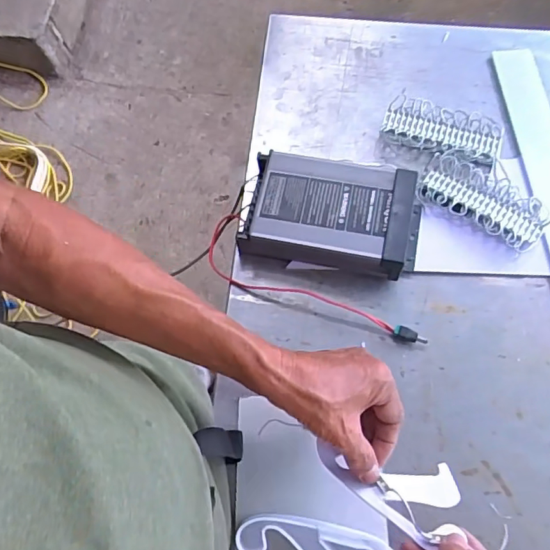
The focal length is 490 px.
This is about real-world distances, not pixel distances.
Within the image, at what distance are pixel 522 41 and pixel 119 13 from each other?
56.83 inches

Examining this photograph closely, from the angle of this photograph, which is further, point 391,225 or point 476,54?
point 476,54

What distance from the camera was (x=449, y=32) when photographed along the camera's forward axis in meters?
0.66

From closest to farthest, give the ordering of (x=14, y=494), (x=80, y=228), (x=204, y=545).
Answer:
(x=14, y=494)
(x=204, y=545)
(x=80, y=228)

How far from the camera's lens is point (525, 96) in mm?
627

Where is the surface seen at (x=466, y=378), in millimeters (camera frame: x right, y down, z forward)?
(194, 105, 498)

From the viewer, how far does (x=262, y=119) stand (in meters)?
0.61

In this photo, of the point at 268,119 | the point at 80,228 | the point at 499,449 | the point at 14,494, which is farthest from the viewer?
the point at 268,119

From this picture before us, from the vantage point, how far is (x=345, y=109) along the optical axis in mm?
619

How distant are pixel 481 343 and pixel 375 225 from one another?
0.541ft

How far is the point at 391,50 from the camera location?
0.65 m

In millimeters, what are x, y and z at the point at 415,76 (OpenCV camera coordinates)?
(180, -254, 629)

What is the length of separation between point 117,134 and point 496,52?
3.860 ft

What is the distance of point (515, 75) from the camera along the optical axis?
0.64 metres

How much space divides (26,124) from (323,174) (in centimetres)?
130.2

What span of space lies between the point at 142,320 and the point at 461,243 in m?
0.36

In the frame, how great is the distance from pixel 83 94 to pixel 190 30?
0.42m

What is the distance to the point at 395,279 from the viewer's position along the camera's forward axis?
52.4 cm

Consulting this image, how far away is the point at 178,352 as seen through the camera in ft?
1.24

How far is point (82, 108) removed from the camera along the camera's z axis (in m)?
1.54

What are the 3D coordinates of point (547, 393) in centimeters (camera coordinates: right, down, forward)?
(27.1, 11.8, 49.1)

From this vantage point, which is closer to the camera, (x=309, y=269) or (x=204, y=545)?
(x=204, y=545)

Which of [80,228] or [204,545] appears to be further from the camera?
[80,228]
